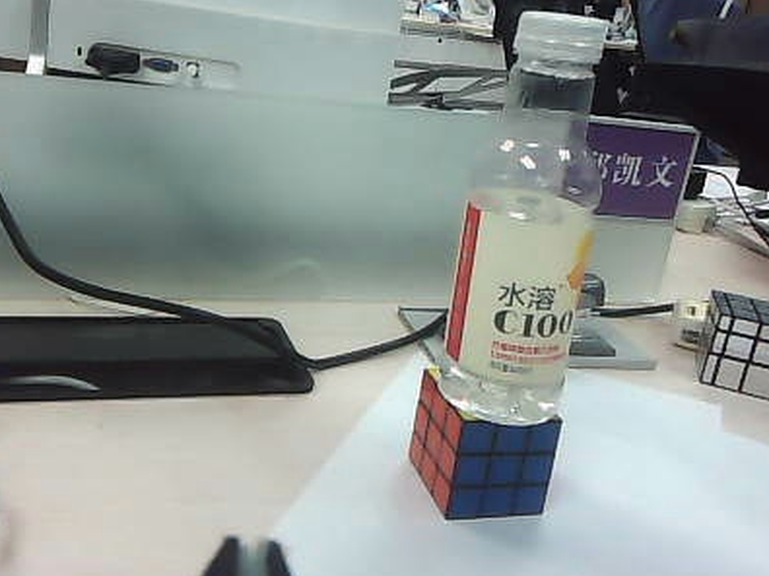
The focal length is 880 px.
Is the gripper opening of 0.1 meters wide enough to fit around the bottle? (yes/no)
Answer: Yes
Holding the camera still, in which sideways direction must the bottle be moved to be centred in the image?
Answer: Left
